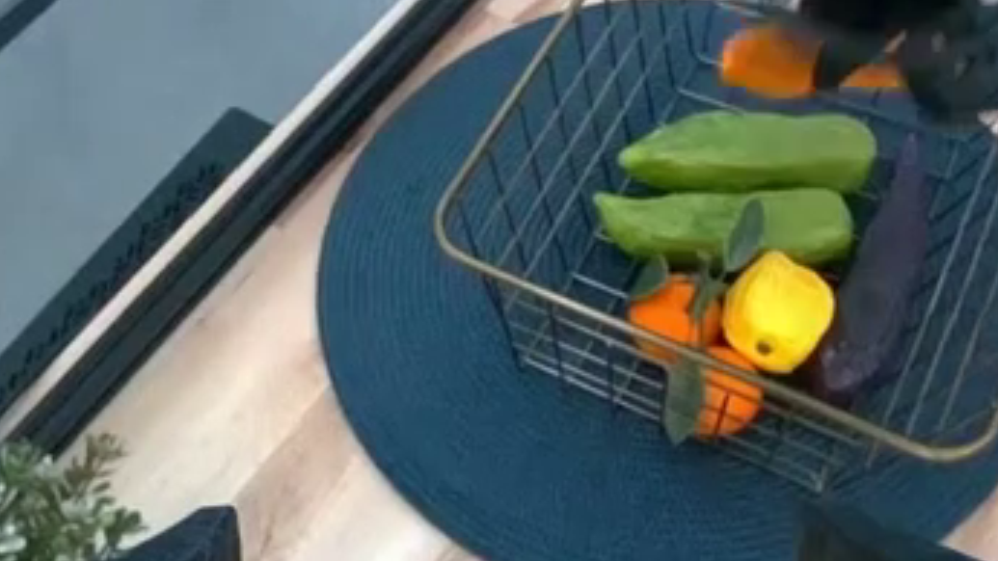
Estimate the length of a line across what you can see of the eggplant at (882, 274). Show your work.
Real size ≈ 3.3 cm
Endpoints: (850, 263), (916, 286)
Size in pixels = √((916 - 850)² + (286 - 263)²) = 70 px
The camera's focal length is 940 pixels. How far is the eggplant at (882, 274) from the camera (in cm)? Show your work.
Distance = focal length × real size / size in pixels = 940 × 3.3 / 70 = 44.3 cm
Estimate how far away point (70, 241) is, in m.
1.635
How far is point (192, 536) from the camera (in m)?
0.097
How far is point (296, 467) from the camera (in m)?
0.477
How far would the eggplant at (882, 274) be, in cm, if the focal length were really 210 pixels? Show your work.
Distance = focal length × real size / size in pixels = 210 × 3.3 / 70 = 9.9 cm
